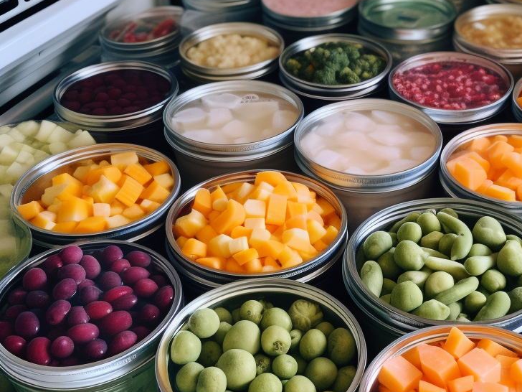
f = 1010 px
Prompt: Which has the larger distance to the camera, the green pea pod near (458, 290) or the metal container lid near (114, 119)?
Response: It's the metal container lid.

Prompt: What does the green pea pod near (458, 290) measure across?
Response: Approximately 1 centimeter.

Prompt: Real size comparison: the metal container lid near (114, 119) versus the green pea pod near (458, 290). Which is bigger?
Response: Larger one: the metal container lid.

